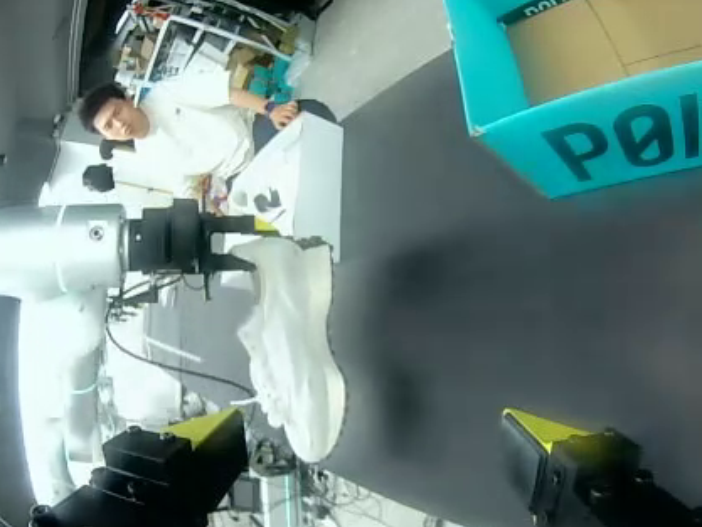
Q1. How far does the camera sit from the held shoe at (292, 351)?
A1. 15.6in

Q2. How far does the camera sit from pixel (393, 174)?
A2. 22.1in

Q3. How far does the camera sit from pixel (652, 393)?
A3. 8.8in

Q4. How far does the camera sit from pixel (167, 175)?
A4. 57.4in

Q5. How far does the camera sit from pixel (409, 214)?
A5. 20.4in

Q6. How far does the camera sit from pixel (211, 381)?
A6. 46.9in

